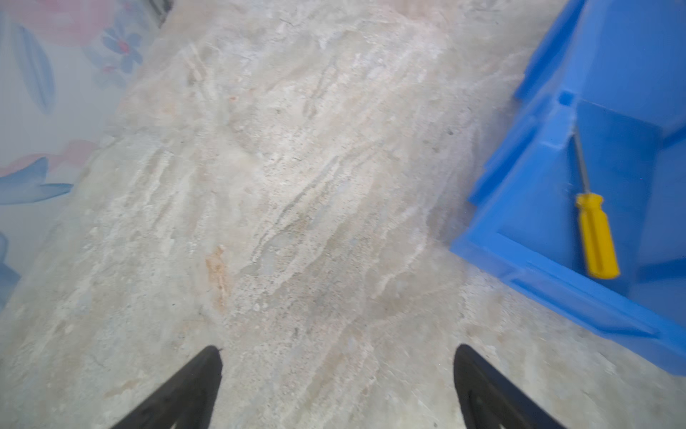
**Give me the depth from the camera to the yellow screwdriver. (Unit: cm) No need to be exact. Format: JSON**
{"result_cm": 19}

